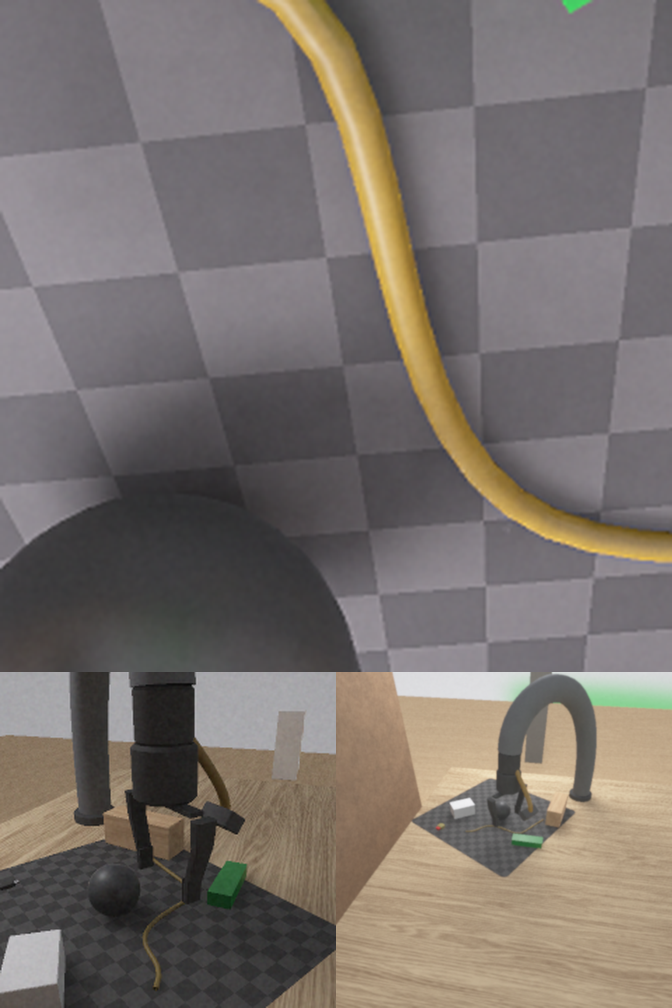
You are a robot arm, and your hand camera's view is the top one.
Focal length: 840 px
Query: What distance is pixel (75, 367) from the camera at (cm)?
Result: About 13.7 cm
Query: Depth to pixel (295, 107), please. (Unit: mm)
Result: About 106 mm
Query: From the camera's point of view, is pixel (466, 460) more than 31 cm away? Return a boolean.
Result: False
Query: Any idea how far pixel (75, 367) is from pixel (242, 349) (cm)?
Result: About 2.7 cm
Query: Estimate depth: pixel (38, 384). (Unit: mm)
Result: About 139 mm
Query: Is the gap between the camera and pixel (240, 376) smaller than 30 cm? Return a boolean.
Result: True
